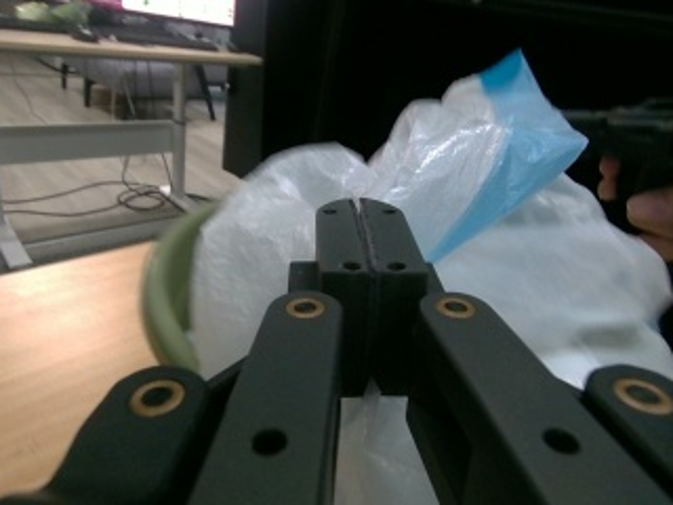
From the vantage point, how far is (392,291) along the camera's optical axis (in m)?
0.09

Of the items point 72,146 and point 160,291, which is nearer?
point 160,291

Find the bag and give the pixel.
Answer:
(558,261)

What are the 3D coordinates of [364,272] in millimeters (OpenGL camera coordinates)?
(5, -4, -85)

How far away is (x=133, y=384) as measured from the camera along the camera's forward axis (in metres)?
0.06

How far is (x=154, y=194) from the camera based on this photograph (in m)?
2.23

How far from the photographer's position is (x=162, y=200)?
2192mm

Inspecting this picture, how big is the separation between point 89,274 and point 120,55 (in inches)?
45.36

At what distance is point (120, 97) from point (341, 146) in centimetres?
224.2

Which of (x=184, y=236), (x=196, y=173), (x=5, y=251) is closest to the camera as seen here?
(x=184, y=236)

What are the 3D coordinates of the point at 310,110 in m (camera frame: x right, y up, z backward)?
(-0.102, 0.547, -1.755)

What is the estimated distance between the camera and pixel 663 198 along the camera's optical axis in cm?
24.1

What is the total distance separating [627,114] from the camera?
0.26 metres

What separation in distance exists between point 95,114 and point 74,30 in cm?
210.8

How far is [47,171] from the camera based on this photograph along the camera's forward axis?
7.385 ft

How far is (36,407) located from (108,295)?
0.15 metres

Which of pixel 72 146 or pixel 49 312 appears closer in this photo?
pixel 49 312

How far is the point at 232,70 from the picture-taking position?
6.927ft
